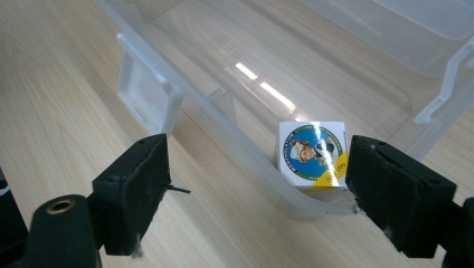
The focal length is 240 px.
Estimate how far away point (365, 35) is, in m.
0.281
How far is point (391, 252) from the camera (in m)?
0.189
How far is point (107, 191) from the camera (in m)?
0.064
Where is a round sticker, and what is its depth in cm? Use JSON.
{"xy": [311, 147], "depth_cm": 15.9}
